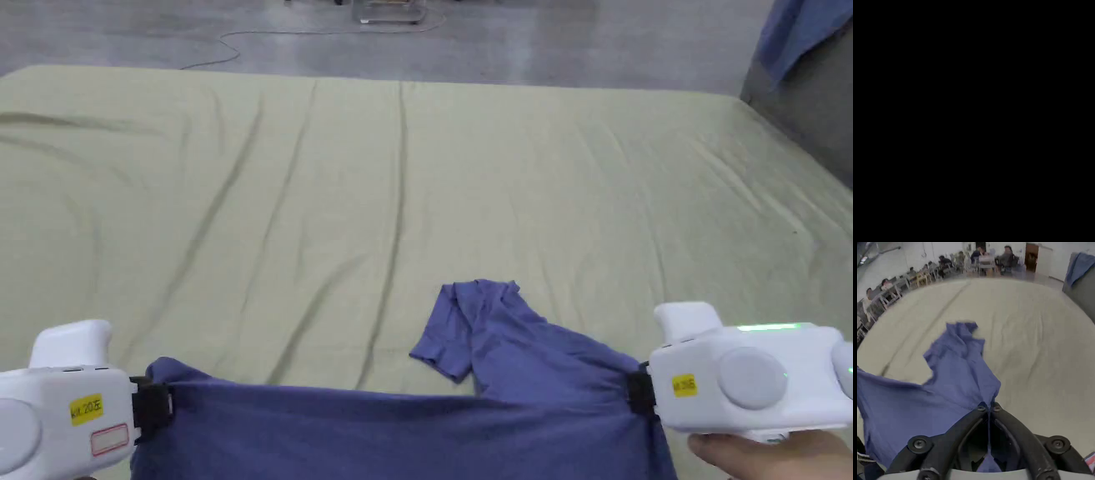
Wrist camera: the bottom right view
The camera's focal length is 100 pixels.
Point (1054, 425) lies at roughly 145 millimeters from the camera.
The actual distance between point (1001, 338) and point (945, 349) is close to 173 millimeters.
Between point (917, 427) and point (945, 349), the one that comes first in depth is point (917, 427).
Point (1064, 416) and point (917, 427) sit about 317 millimeters from each other.
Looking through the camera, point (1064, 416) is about 147 millimeters away.
